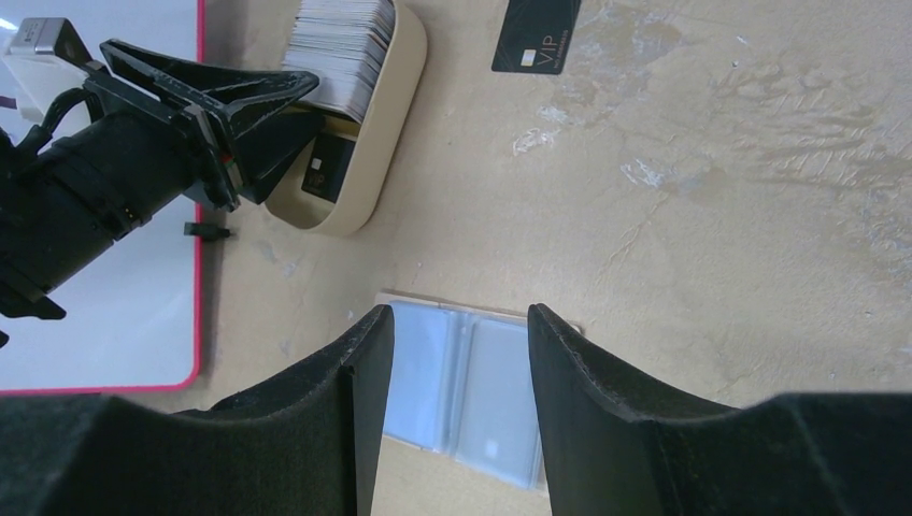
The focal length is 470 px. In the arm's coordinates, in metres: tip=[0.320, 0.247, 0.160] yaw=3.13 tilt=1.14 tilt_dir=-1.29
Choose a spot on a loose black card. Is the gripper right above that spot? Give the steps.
Loose black card: at (536, 32)
Going straight down, the gripper lands at: (595, 324)
Gap right in the image ≈ -0.028 m
Gap up in the image ≈ 0.193 m
Image right, in the arm's axes = (cos(yaw), sin(yaw)) = (cos(3.13), sin(3.13)) = (-1.000, 0.012)
Image up, in the arm's axes = (-sin(yaw), cos(yaw)) = (-0.012, -1.000)
Move = gap right * image right + gap up * image up = -0.028 * (-1.000, 0.012) + 0.193 * (-0.012, -1.000) = (0.026, -0.193) m
Target = tip + move = (0.320, 0.247) + (0.026, -0.193) = (0.346, 0.054) m
Length of the move = sqrt(0.026^2 + (-0.193)^2) = 0.195 m
Lined up (within 0.02 m)? 0.195 >= 0.02, so no
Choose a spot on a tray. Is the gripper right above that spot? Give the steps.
Tray: at (371, 140)
Going straight down, the gripper lands at: (595, 324)
Gap right in the image ≈ -0.144 m
Gap up in the image ≈ 0.132 m
Image right, in the arm's axes = (cos(yaw), sin(yaw)) = (cos(3.13), sin(3.13)) = (-1.000, 0.012)
Image up, in the arm's axes = (-sin(yaw), cos(yaw)) = (-0.012, -1.000)
Move = gap right * image right + gap up * image up = -0.144 * (-1.000, 0.012) + 0.132 * (-0.012, -1.000) = (0.142, -0.134) m
Target = tip + move = (0.320, 0.247) + (0.142, -0.134) = (0.462, 0.113) m
Length of the move = sqrt(0.142^2 + (-0.134)^2) = 0.195 m
Lined up (within 0.02 m)? 0.195 >= 0.02, so no
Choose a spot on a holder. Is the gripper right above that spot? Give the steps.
Holder: at (462, 387)
Going straight down, the gripper lands at: (595, 324)
Gap right in the image ≈ -0.087 m
Gap up in the image ≈ -0.040 m
Image right, in the arm's axes = (cos(yaw), sin(yaw)) = (cos(3.13), sin(3.13)) = (-1.000, 0.012)
Image up, in the arm's axes = (-sin(yaw), cos(yaw)) = (-0.012, -1.000)
Move = gap right * image right + gap up * image up = -0.087 * (-1.000, 0.012) + (-0.040) * (-0.012, -1.000) = (0.087, 0.039) m
Target = tip + move = (0.320, 0.247) + (0.087, 0.039) = (0.407, 0.286) m
Length of the move = sqrt(0.087^2 + 0.039^2) = 0.095 m
Lined up (within 0.02 m)? 0.095 >= 0.02, so no
